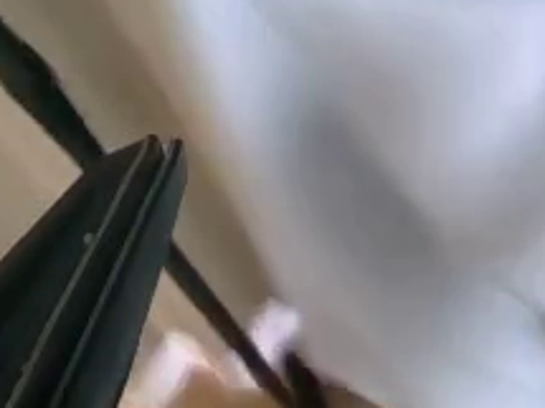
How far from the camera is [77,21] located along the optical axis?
0.78m

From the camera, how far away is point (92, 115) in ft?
2.83

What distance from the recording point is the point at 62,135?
1.932ft

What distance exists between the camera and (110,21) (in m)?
0.79

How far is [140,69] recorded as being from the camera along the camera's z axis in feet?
2.76

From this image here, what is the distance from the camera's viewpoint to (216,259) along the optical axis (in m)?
1.13

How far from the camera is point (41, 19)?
765 mm
